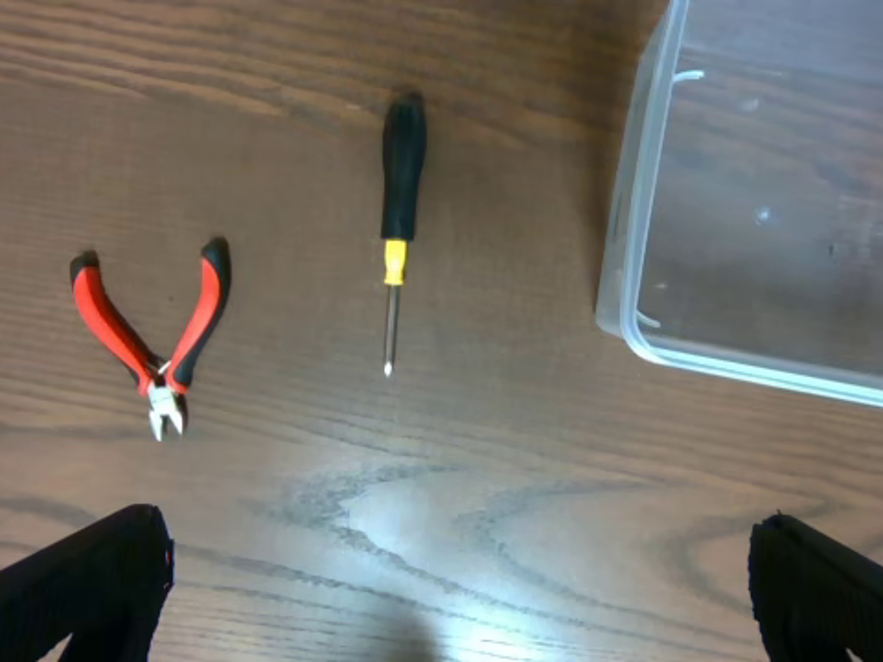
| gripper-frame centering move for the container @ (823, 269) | 8 inches right; 2 inches down |
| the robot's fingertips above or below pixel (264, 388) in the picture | below |
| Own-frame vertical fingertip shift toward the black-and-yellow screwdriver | up |
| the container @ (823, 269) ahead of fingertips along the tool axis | 10 inches |
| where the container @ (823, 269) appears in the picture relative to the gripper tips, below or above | above |
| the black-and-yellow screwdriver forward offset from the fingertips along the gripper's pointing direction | 11 inches |
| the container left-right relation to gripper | right |
